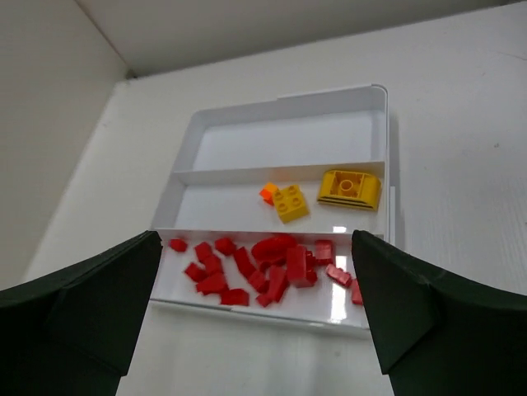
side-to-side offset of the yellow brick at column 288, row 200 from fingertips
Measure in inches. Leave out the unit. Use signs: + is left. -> -1.2
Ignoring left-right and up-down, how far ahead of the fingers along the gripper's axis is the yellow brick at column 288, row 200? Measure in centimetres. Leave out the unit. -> 14.3
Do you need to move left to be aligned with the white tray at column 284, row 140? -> nope
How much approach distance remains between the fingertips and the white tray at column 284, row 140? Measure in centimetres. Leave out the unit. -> 24.7
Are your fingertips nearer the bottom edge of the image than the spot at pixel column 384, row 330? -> nope
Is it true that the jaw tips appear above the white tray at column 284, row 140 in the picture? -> nope
